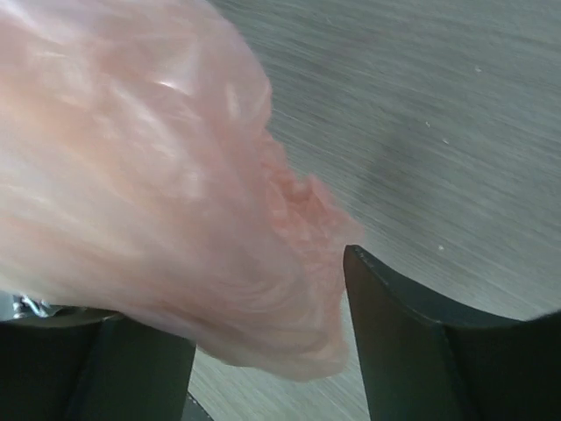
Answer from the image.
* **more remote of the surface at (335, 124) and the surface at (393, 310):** The surface at (335, 124)
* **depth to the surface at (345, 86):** 338 mm
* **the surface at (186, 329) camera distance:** 114 mm
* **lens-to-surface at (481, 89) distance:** 282 mm
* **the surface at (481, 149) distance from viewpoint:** 278 mm
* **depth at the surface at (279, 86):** 374 mm
